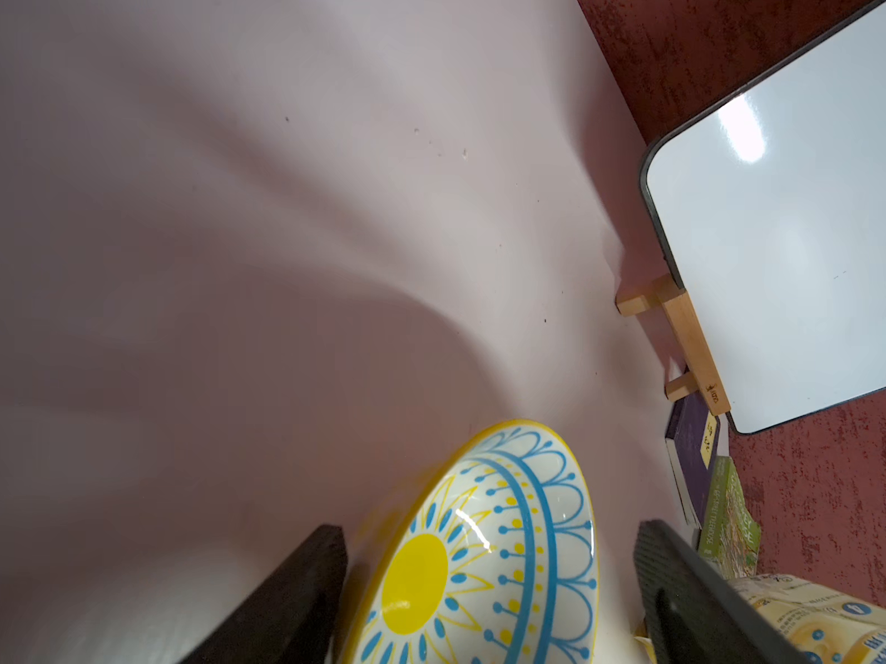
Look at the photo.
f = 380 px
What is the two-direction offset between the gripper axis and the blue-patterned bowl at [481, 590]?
left 0.2 in and down 2.9 in
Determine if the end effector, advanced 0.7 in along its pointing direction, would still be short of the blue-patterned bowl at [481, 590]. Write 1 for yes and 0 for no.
1
